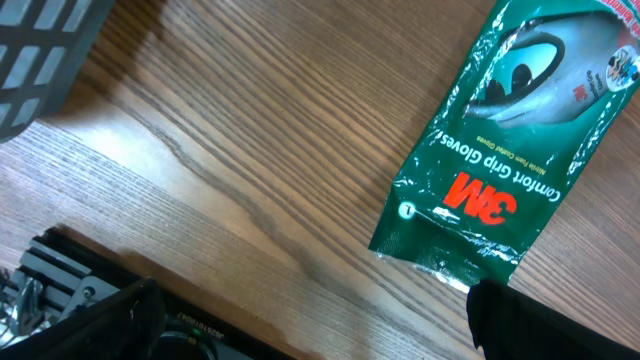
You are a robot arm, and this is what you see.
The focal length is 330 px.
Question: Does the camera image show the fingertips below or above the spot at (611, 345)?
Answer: above

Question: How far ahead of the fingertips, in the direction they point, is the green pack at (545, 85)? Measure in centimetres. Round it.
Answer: 17 centimetres

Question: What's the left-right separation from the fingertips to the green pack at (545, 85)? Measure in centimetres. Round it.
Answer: 17 centimetres right

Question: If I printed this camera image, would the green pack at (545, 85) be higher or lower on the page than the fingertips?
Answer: higher

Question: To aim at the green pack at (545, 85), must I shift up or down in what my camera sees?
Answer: up

